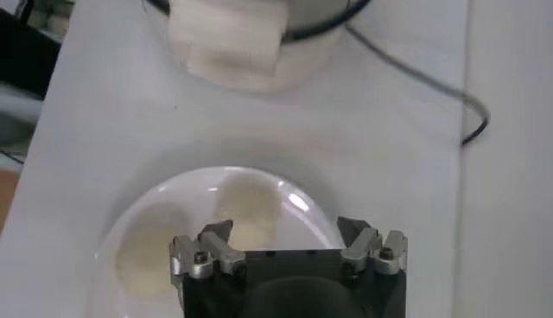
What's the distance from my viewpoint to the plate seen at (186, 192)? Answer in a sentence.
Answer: The z-distance from the camera to the plate seen at (186, 192) is 14.1 inches.
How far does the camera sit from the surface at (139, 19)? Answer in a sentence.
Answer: The surface at (139, 19) has a depth from the camera of 15.7 inches.
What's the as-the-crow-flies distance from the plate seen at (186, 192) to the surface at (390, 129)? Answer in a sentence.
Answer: Going straight from the plate seen at (186, 192) to the surface at (390, 129) covers 12.3 inches.
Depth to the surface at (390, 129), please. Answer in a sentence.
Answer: The surface at (390, 129) has a depth from the camera of 17.3 inches.
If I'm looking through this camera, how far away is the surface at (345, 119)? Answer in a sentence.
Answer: Measured from the camera, the surface at (345, 119) is 16.9 inches away.
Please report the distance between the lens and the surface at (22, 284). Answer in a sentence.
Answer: The distance between the lens and the surface at (22, 284) is 13.1 inches.
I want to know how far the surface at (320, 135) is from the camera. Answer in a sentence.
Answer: From the viewpoint of this photo, the surface at (320, 135) is 16.5 inches away.
